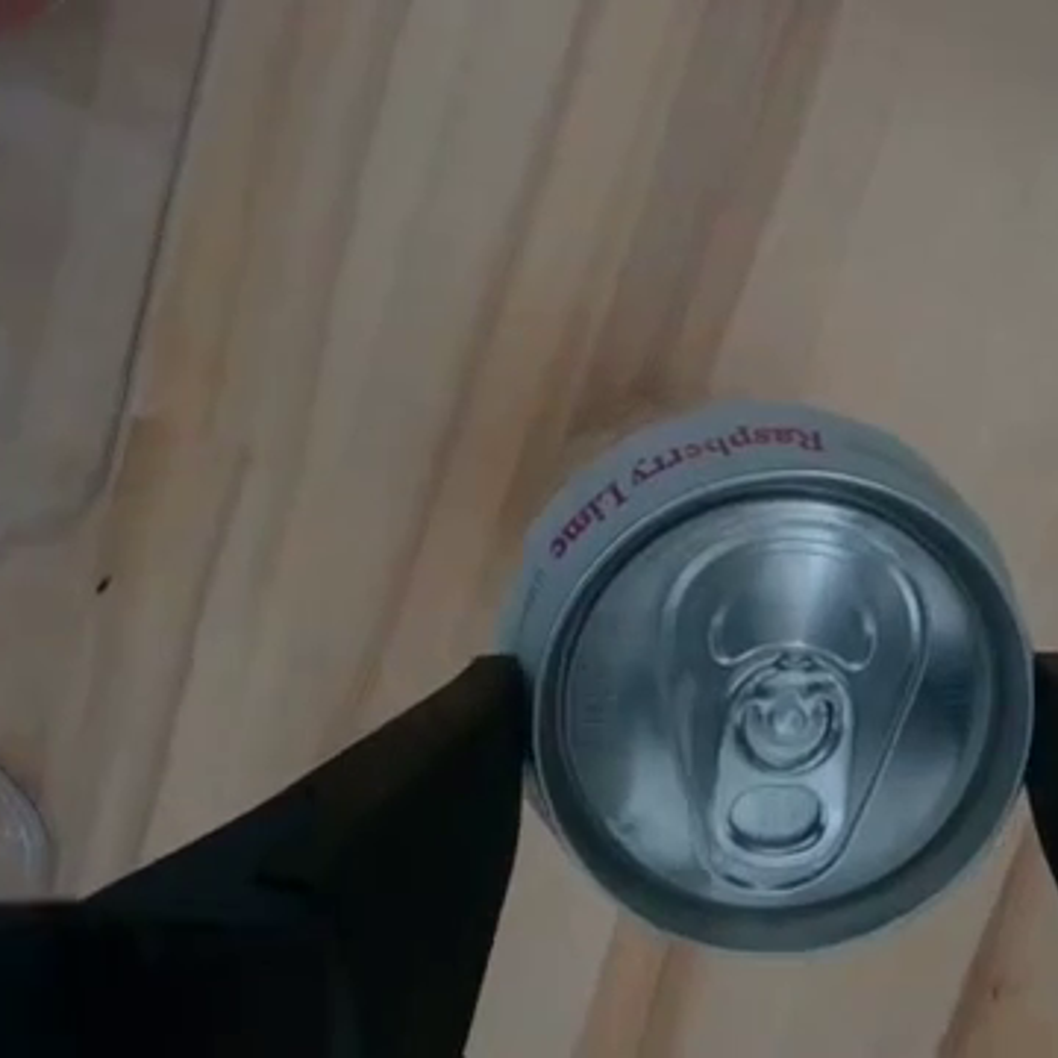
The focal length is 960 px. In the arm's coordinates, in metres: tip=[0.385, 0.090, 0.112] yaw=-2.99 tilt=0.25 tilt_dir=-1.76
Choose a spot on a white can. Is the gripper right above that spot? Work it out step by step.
White can: pixel (774, 700)
Spot straight below the gripper: (758, 704)
Gap right in the image ~ 0.000 m
Gap up in the image ~ 0.003 m
Image right, in the arm's axes = (cos(yaw), sin(yaw)) = (cos(-2.99), sin(-2.99)) = (-0.989, -0.151)
Image up, in the arm's axes = (-sin(yaw), cos(yaw)) = (0.151, -0.989)
Move = gap right * image right + gap up * image up = 0.000 * (-0.989, -0.151) + 0.003 * (0.151, -0.989) = (0.000, -0.003) m
New position = tip + move = (0.385, 0.090) + (0.000, -0.003) = (0.385, 0.087) m
Distance to move = sqrt(0.000**2 + (-0.003)**2) = 0.003 m
Lined up (within 0.02 m)? 0.003 < 0.02, so yes
